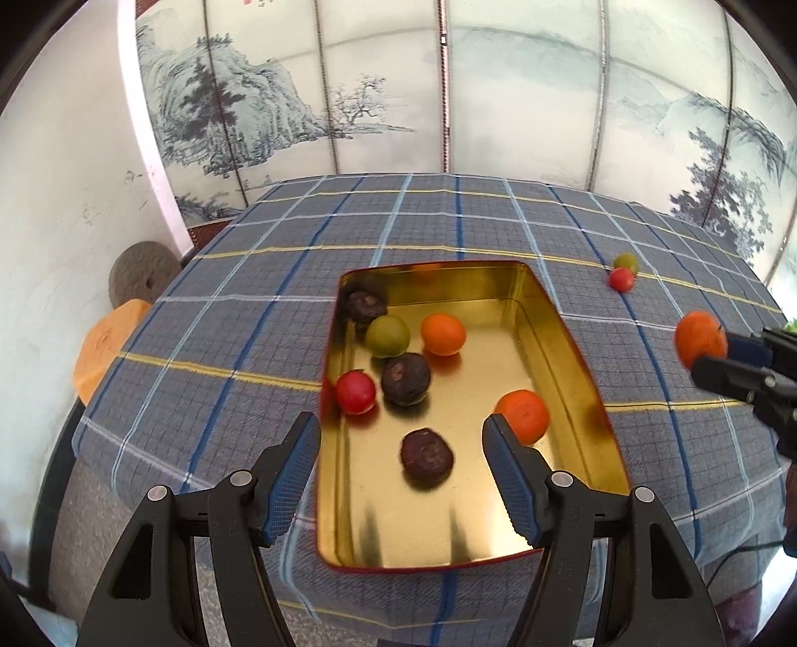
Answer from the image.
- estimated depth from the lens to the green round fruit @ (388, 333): 24.2 cm
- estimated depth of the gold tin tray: 17.1 cm
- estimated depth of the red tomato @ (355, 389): 21.1 cm
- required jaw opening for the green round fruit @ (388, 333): 3.6 cm
